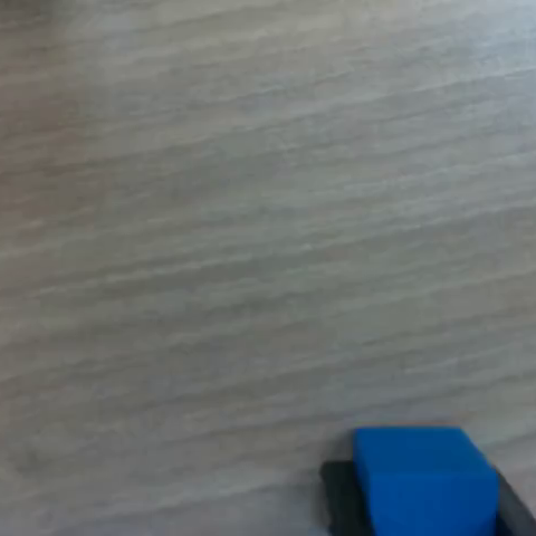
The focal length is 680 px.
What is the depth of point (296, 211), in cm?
15.3
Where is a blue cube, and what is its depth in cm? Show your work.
Position in the image: (427, 482)
Edge pixels: (360, 481), (497, 481)
Span in pixels = 497 − 360 = 137 px
Real span ≈ 2.7 cm
Depth = focal length × real span / span in pixels = 680 × 2.7 / 137 = 13.4 cm
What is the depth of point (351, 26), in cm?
14.8
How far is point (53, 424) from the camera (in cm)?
15.6
